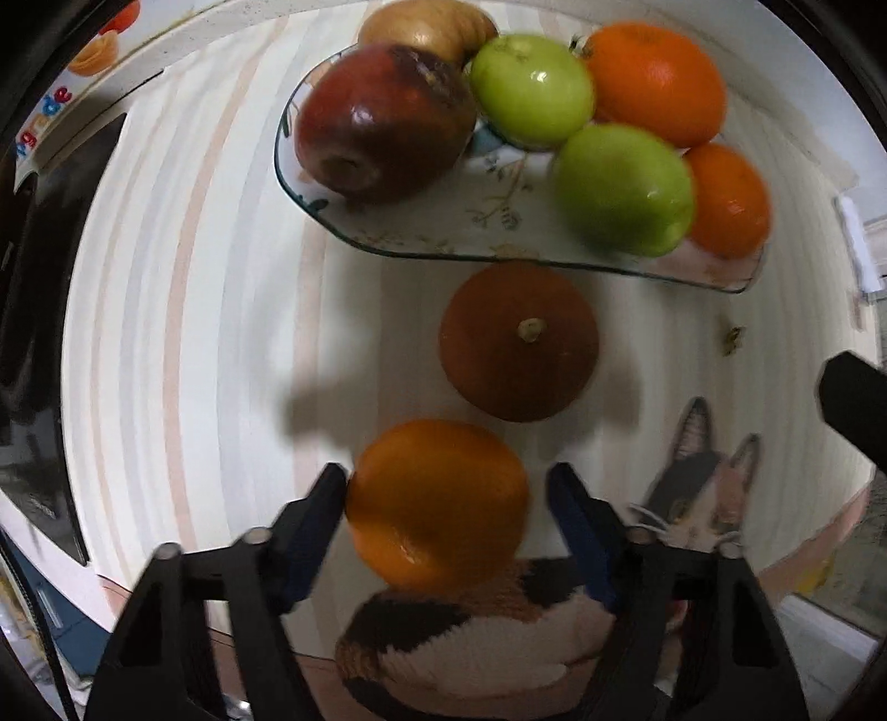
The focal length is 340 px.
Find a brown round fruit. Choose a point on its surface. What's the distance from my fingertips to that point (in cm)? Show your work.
Where the fingertips would meet: at (444, 464), depth ≈ 13.1 cm
Brown round fruit: at (519, 341), depth ≈ 8.8 cm
Ahead = object depth − fingertip depth = 8.8 − 13.1 = -4.3 cm
Right of the fingertips ≈ 2.0 cm
Down from the fingertips ≈ -4.4 cm
Total distance = √(ahead² + right² + down²) = √((-4.3)² + 2.0² + (-4.4)²) = 6.5 cm
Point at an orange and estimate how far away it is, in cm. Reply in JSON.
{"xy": [438, 502], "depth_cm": 9.2}
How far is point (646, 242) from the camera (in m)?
0.10
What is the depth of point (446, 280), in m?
0.14
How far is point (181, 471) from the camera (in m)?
0.13
